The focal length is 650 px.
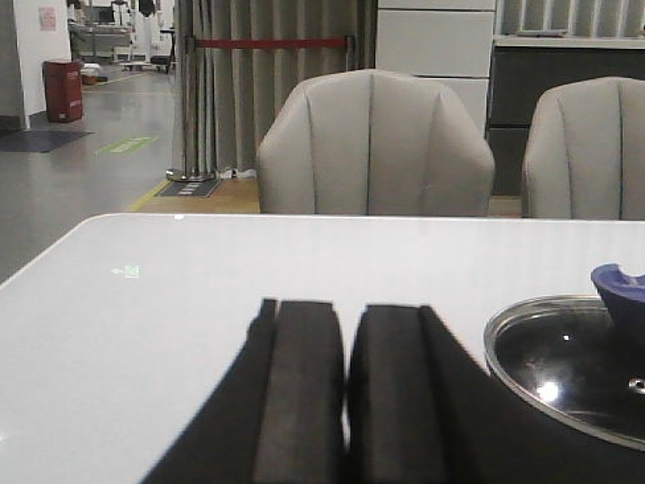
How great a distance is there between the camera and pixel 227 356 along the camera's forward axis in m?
0.554

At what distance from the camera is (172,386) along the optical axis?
512mm

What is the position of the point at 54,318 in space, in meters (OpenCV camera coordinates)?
(-0.244, 0.068, 0.621)

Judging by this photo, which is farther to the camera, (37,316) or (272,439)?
(37,316)

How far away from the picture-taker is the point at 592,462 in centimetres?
7.6

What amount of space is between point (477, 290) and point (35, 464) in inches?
17.21

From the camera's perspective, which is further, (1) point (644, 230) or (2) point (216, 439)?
(1) point (644, 230)

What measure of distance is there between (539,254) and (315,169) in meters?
0.614

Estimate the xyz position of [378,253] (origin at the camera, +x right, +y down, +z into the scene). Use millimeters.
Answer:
(68, 14, 790)

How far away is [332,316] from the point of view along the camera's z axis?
11.0cm

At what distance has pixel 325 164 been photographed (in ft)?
4.326

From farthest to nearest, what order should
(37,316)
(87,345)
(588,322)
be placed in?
(37,316) > (87,345) > (588,322)

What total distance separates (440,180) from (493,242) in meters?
0.483

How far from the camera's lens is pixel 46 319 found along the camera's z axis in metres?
0.618

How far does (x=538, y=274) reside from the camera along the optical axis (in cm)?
73.2

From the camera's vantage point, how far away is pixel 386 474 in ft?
0.267

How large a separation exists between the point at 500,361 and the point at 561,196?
97.9cm

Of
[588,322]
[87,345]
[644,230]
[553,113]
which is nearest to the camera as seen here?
[588,322]

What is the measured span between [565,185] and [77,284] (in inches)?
37.49

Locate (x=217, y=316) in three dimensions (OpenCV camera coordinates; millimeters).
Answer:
(-98, 70, 626)

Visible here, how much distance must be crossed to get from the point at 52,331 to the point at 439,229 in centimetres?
49.5

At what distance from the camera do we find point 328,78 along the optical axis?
1.331 metres

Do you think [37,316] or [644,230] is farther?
[644,230]
